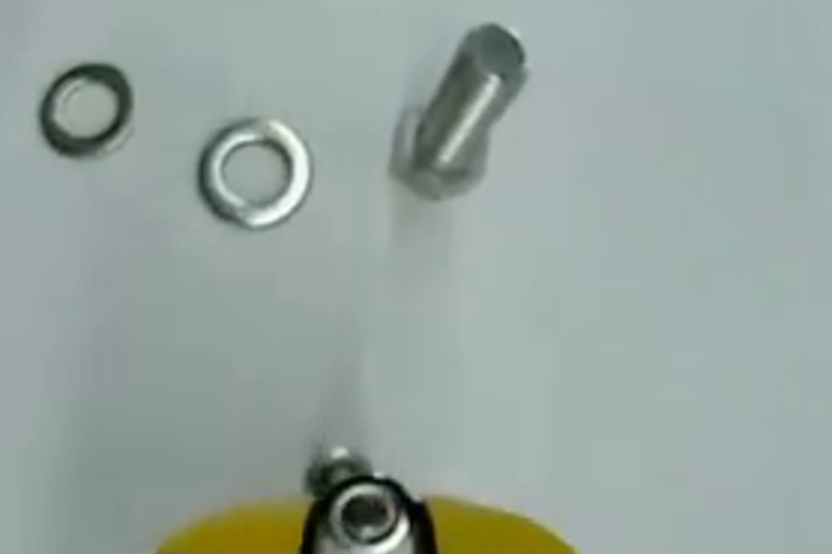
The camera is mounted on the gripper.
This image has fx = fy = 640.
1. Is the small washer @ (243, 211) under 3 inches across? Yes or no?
Yes
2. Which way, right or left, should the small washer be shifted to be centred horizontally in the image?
right
